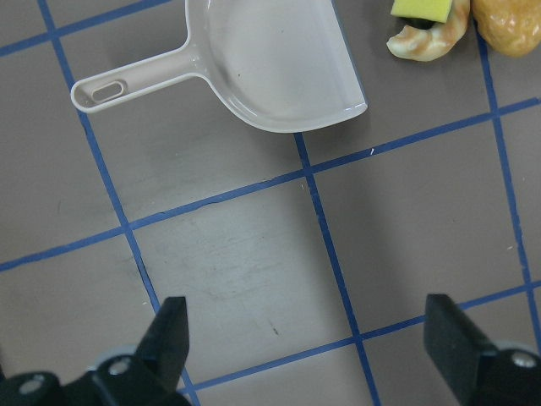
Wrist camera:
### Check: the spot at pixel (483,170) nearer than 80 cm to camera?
Yes

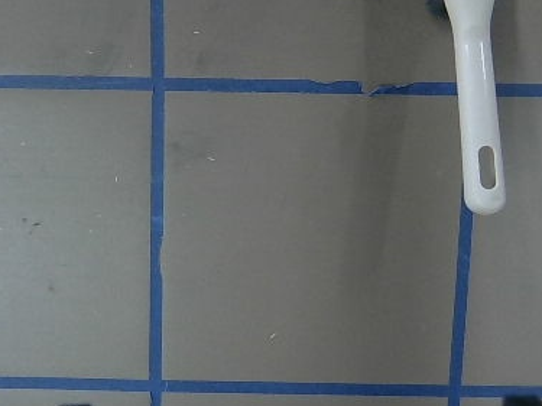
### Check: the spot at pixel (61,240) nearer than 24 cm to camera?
No

